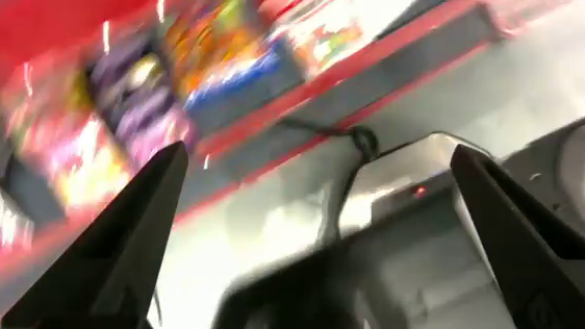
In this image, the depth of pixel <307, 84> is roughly 58.9 cm.
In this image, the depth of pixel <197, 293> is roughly 106.9 cm.
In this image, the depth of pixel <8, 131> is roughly 56.3 cm.
